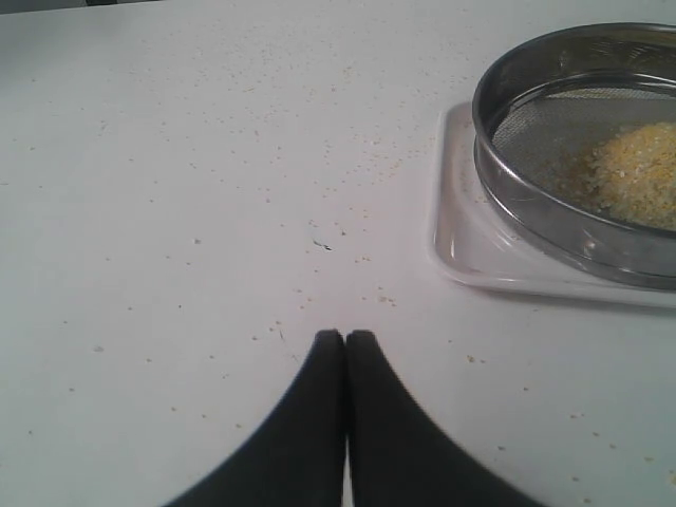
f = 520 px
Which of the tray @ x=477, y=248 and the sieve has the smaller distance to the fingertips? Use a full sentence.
The hand is nearer to either the tray or the sieve, and that one is the tray.

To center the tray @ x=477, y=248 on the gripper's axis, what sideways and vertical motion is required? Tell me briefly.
Move 0.084 m to the right and 0.049 m down.

